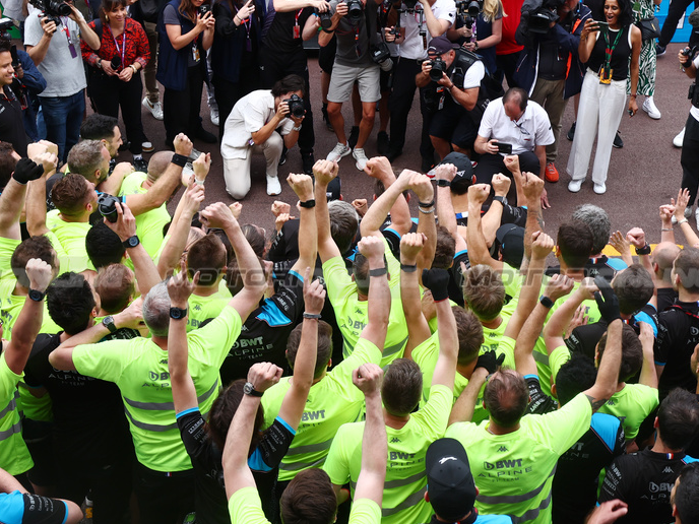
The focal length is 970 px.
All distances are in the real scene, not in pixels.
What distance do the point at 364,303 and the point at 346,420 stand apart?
73 centimetres

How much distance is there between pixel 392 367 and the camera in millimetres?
3893

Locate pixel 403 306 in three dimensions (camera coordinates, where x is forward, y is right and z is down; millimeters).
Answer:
(4462, 253, 204)

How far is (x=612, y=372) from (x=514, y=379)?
0.63 m

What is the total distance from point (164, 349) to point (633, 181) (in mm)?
6253

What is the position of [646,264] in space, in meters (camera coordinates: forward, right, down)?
(5.71, 1.79, 0.01)

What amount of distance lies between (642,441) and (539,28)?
16.1 ft

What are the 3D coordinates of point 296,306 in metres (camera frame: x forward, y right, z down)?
(5.11, -0.28, 0.23)

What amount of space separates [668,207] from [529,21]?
10.8 ft

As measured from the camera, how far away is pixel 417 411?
4094 millimetres

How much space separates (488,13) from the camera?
910 centimetres

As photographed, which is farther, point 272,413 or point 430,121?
point 430,121

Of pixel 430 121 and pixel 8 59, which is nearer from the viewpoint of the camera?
pixel 8 59

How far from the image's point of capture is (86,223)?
5.80 metres

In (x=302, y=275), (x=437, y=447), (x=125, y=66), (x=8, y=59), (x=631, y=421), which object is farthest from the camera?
(x=125, y=66)

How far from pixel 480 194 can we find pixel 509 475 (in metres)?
2.30

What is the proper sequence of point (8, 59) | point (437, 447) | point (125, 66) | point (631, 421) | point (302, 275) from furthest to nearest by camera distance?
point (125, 66), point (8, 59), point (302, 275), point (631, 421), point (437, 447)

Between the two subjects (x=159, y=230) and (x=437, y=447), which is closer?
(x=437, y=447)

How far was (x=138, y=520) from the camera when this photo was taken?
17.4 feet

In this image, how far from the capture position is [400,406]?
3895mm

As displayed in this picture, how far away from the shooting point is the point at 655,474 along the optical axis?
155 inches

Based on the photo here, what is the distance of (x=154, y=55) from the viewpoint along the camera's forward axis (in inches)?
400

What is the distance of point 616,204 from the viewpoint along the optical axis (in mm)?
8939
